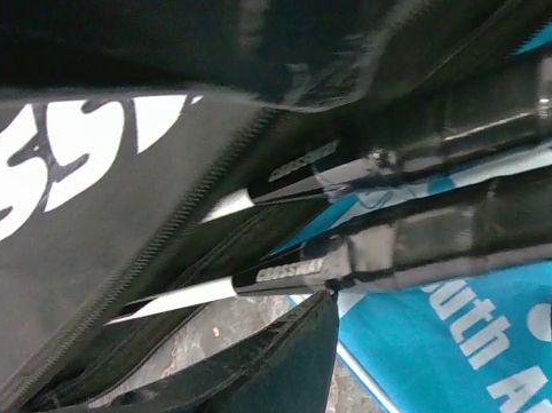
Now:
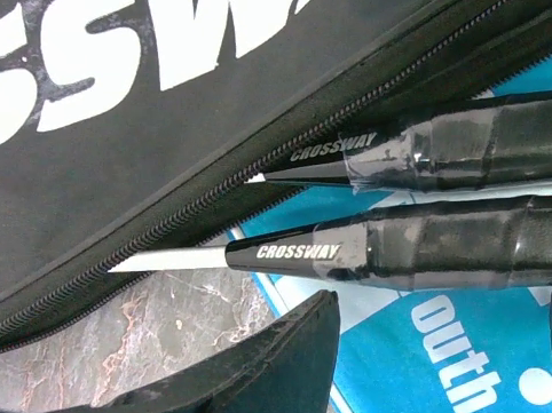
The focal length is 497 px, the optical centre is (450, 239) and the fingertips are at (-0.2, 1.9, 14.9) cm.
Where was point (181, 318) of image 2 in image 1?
[217, 325]
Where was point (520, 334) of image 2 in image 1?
[520, 273]
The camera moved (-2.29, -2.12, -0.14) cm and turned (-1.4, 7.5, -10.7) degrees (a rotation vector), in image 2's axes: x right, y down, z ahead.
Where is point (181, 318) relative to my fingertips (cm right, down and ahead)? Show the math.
Match in image 1: (217, 325)
Lens distortion: small
Corrected for the turn = (217, 325) rotated by (1.4, -7.5, 10.7) degrees = (121, 264)
Disparity in x = 121 - 181 = -60 px
Pixels from centre = 121 - 450 = -329 px
Depth = (focal length * move right - pixels from centre * move ahead) / disparity = (497 * (-2.29) - (-329) * (-0.14)) / (-60) = (-1138.13 - 46.06) / (-60) = -1184.19 / (-60) = 19.7 cm
Right of the camera = (x - centre x) * depth / focal length = (181 - 450) * 19.7 / 497 = -10.7 cm
Down from the camera = (y - centre y) * depth / focal length = (318 - 239) * 19.7 / 497 = 3.1 cm
From the fingertips = (right, down, depth) - fingertips = (-10.7, 3.1, 19.7) - (-0.2, 1.9, 14.9) = (-10.5, 1.2, 4.8) cm
If I closed now, would that point be between the fingertips? no
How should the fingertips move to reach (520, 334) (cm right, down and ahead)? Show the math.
Match in image 1: (520, 273)
Lens distortion: small
Corrected for the turn = (520, 273) rotated by (1.4, -7.5, 10.7) degrees = (448, 267)
Disparity in x = 448 - 520 = -72 px
Pixels from centre = 448 - 450 = -2 px
Depth = (focal length * move right - pixels from centre * move ahead) / disparity = (497 * (-2.29) - (-2) * (-0.14)) / (-72) = (-1138.13 - 0.28) / (-72) = -1138.41 / (-72) = 15.8 cm
Right of the camera = (x - centre x) * depth / focal length = (520 - 450) * 15.8 / 497 = 2.2 cm
Down from the camera = (y - centre y) * depth / focal length = (334 - 239) * 15.8 / 497 = 3.0 cm
From the fingertips = (right, down, depth) - fingertips = (2.2, 3.0, 15.8) - (-0.2, 1.9, 14.9) = (2.4, 1.1, 0.9) cm
If I closed now, would that point be between the fingertips? maybe
